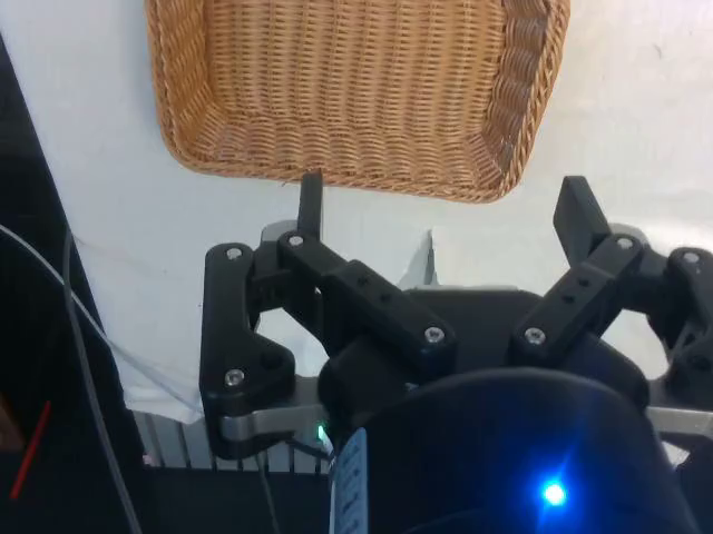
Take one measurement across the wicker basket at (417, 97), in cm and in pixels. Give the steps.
Actual size: about 29.8 cm
Opposite edges: (157, 101), (546, 101)
Size in pixels = 546 - 157 = 389 px
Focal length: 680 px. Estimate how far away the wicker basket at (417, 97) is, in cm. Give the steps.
Distance from the camera = focal length * actual size / size in pixels = 680 * 29.8 / 389 = 52.1 cm
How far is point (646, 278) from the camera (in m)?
0.172
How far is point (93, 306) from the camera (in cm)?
82.9
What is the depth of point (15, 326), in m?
1.238
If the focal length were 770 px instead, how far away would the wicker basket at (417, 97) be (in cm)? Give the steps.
Distance from the camera = focal length * actual size / size in pixels = 770 * 29.8 / 389 = 59.0 cm
